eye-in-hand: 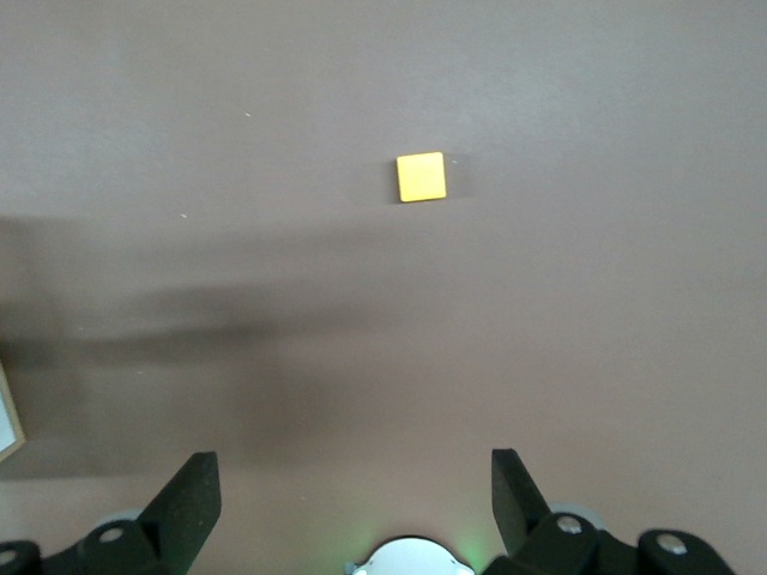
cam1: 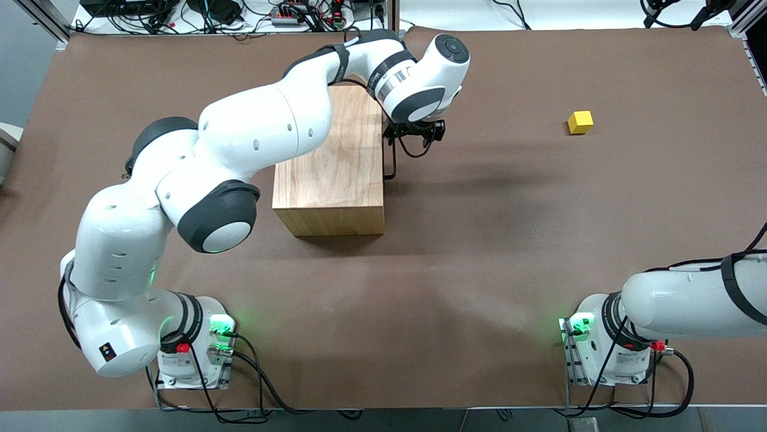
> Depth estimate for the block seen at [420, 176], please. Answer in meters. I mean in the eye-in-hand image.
Around 0.529 metres
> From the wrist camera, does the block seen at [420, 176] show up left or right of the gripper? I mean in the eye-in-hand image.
Right
